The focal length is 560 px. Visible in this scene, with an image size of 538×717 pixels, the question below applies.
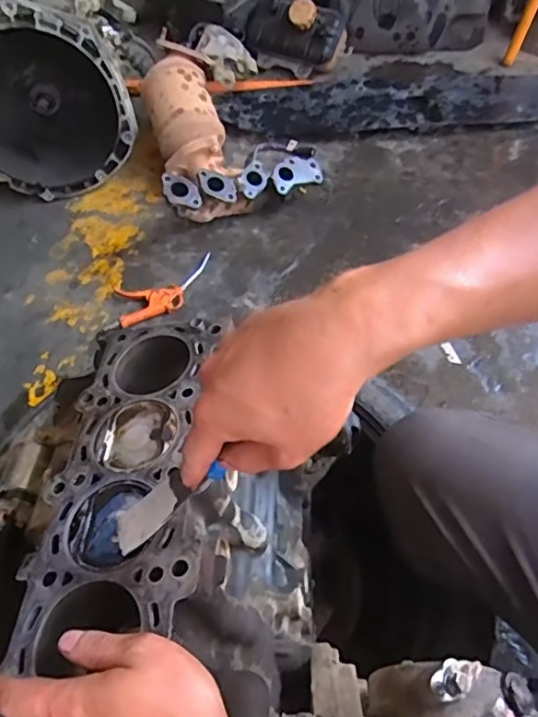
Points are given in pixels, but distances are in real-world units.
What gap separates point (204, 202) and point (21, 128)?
1.546ft

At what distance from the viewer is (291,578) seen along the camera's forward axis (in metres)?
0.545

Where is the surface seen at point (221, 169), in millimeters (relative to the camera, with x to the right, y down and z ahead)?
(-97, -387, 1137)

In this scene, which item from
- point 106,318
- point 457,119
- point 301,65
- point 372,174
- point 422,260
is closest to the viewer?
point 422,260

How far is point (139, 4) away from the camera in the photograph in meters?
1.775

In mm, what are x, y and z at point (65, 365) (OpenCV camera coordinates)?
(-349, 12, 957)

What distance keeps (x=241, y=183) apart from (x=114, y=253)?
0.952 ft

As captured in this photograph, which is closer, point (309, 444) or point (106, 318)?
point (309, 444)

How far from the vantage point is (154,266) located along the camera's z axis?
108.4 centimetres

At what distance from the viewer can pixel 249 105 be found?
1316 millimetres

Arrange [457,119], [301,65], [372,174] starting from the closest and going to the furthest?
1. [372,174]
2. [457,119]
3. [301,65]

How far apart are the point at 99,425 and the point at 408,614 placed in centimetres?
44.1

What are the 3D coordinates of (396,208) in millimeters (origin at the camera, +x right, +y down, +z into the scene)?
(265, -311, 1157)

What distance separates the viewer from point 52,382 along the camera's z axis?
37.05 inches

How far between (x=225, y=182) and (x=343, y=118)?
39.9cm

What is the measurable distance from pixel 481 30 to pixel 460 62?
95 millimetres

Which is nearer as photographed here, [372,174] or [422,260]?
[422,260]

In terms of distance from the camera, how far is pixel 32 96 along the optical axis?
1088 millimetres

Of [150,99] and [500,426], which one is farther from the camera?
[150,99]

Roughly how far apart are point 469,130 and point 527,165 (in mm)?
148

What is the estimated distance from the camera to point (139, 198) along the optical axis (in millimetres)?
1187

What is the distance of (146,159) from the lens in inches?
49.29

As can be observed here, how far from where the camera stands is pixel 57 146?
4.045 feet
